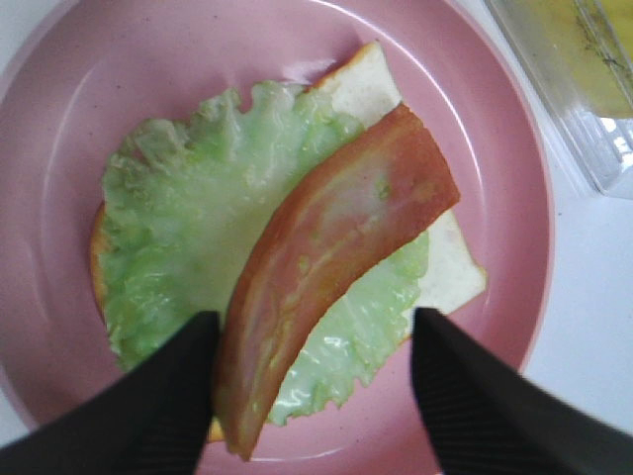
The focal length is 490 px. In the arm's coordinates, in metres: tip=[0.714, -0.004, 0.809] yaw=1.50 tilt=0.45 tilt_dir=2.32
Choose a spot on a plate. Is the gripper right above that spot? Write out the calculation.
Plate: at (115, 64)
Going straight down, the gripper lands at: (313, 343)
Gap right in the picture ≈ -0.050 m
Gap up in the picture ≈ 0.080 m
Picture right, in the arm's axes = (cos(yaw), sin(yaw)) = (cos(1.50), sin(1.50)) = (0.071, 0.997)
Picture up, in the arm's axes = (-sin(yaw), cos(yaw)) = (-0.997, 0.071)
Move = gap right × picture right + gap up × picture up = -0.050 × (0.071, 0.997) + 0.080 × (-0.997, 0.071) = (-0.083, -0.044) m
Goal = tip + move = (0.714, -0.004) + (-0.083, -0.044) = (0.631, -0.048) m
Length of the move = √((-0.083)² + (-0.044)²) = 0.094 m
Lined up (within 0.02 m)? 0.094 ≥ 0.02, so no
